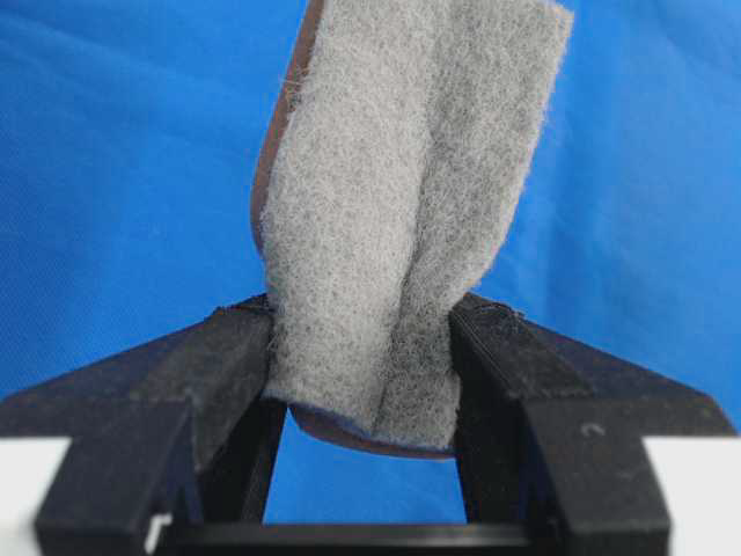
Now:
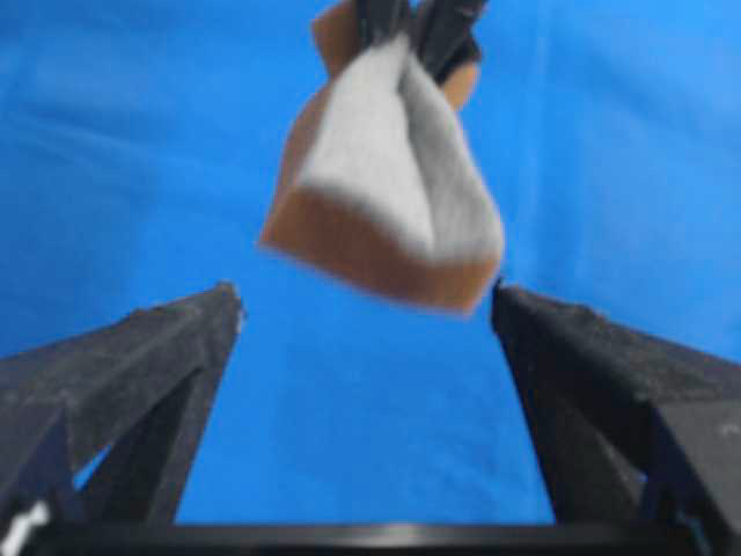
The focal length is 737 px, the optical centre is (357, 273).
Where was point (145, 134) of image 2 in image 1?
[135, 43]
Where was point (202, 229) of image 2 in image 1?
[193, 162]
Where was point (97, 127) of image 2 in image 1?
[81, 30]
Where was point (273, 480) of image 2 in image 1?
hidden
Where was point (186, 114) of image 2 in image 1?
[184, 20]
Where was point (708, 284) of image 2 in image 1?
[738, 264]
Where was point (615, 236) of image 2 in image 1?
[646, 203]
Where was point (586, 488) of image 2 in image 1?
on the gripper
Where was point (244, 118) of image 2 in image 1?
[250, 31]
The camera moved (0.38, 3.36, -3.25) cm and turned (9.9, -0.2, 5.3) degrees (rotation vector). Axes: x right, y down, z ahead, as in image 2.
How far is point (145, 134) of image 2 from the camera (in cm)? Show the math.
Match in image 1: (135, 43)
Lens distortion: small
Corrected for the turn = (135, 43) rotated by (-9.9, 0.2, -5.3) degrees = (132, 197)
Parallax in y = 197 − 134 = 63 px
Pixels from centre = 197 − 273 = -76 px
Depth = (focal length × move down − pixels from centre × move ahead) / parallax = (737 × 3.36 − (-76) × (-3.25)) / 63 = (2476.32 − 247) / 63 = 2229.32 / 63 = 35.4 cm
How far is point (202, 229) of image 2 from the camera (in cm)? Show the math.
Match in image 1: (193, 162)
Lens distortion: small
Corrected for the turn = (193, 162) rotated by (-9.9, 0.2, -5.3) degrees = (194, 305)
Parallax in y = 305 − 229 = 76 px
Pixels from centre = 305 − 273 = 32 px
Depth = (focal length × move down − pixels from centre × move ahead) / parallax = (737 × 3.36 − 32 × (-3.25)) / 76 = (2476.32 − (-104)) / 76 = 2580.32 / 76 = 34.0 cm
